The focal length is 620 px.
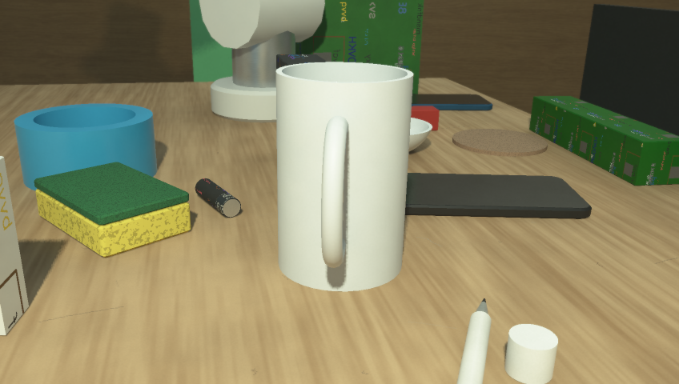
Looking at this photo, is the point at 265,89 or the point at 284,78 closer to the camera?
the point at 284,78

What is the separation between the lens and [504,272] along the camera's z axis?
35.6 centimetres

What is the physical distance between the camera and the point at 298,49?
818mm

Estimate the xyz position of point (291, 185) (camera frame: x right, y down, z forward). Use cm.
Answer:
(-2.5, -0.4, 32.3)

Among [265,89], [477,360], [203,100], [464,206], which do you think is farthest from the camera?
[203,100]

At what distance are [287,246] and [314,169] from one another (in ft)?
0.168

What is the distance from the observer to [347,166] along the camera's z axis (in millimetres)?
307

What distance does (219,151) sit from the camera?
0.579 meters

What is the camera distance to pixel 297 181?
31.9 centimetres

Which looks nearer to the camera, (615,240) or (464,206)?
(615,240)

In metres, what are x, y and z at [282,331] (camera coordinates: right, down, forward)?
(-0.027, 0.066, 0.293)

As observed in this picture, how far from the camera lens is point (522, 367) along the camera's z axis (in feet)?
0.844

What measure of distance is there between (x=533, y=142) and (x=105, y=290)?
0.443m

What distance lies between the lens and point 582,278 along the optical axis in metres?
0.351

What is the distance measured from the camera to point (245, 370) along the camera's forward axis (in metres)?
0.264

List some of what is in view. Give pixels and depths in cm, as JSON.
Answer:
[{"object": "cap", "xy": [531, 354], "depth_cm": 25.4}, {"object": "coaster", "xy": [500, 142], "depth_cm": 61.6}, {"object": "sponge", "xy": [113, 207], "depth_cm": 36.5}, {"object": "box", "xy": [608, 139], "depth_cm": 54.1}]

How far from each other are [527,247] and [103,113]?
14.34 inches

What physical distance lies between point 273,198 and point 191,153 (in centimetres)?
14.6
